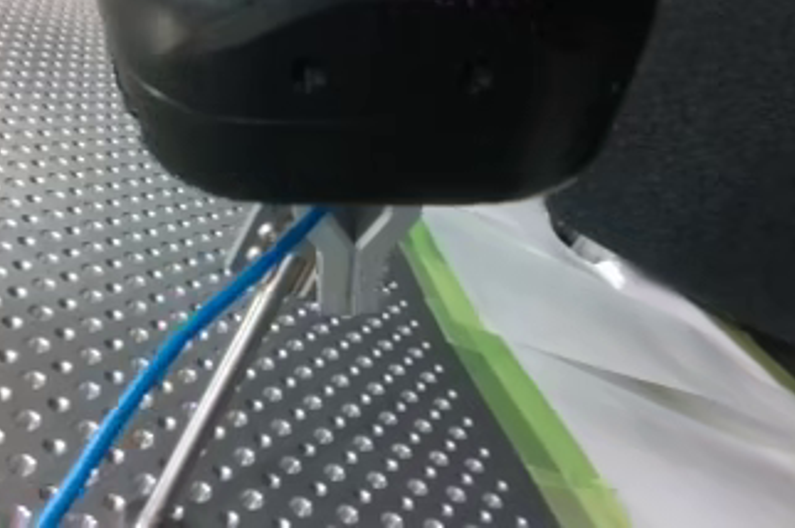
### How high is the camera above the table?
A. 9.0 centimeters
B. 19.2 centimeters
B. 19.2 centimeters

